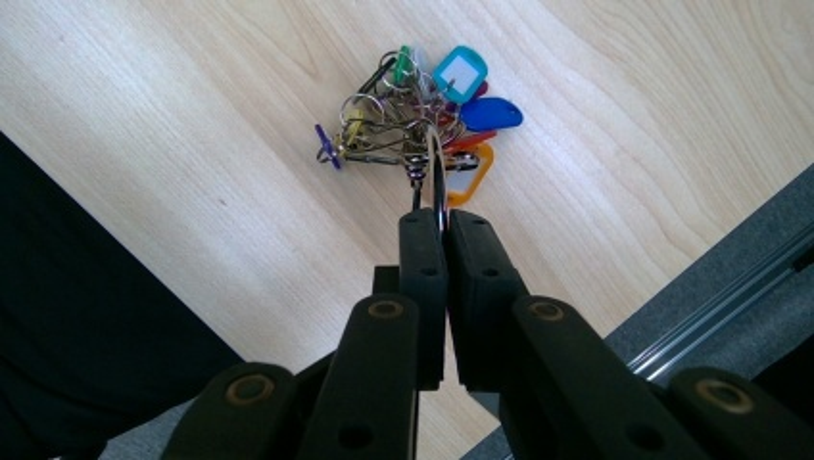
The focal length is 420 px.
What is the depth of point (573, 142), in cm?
23.9
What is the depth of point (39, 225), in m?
0.221
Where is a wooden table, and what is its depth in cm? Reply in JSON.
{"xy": [191, 144], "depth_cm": 21.2}
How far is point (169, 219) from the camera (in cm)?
21.7
